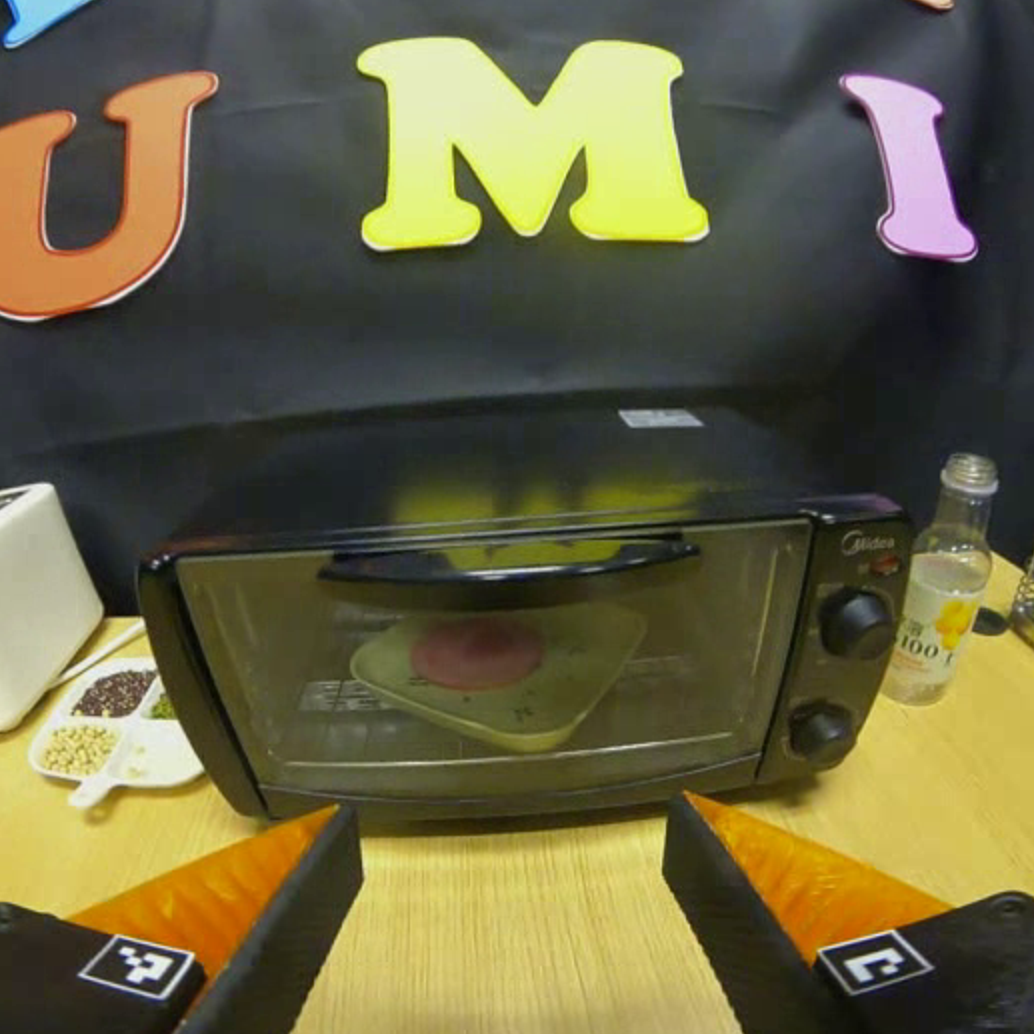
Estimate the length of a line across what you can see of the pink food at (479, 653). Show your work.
True size ≈ 5.5 cm
Edges: (411, 653), (543, 653)
Apparent size = 543 - 411 = 132 px
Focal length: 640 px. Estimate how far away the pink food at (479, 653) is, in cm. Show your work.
Depth = focal length · true size / apparent size = 640 · 5.5 / 132 = 26.7 cm
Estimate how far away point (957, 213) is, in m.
0.53
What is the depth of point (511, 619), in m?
0.26
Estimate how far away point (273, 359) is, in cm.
54.0
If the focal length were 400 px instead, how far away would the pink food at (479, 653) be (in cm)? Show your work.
Depth = focal length · true size / apparent size = 400 · 5.5 / 132 = 16.7 cm
